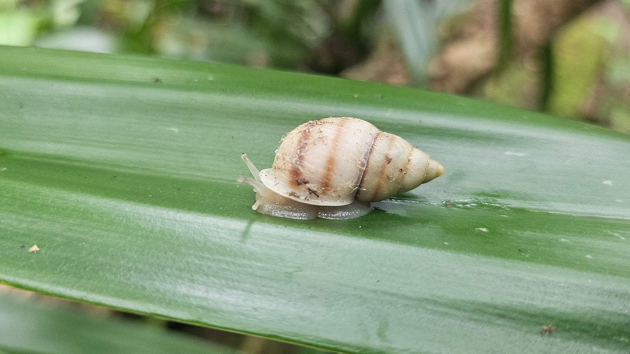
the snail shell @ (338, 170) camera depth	6 cm.
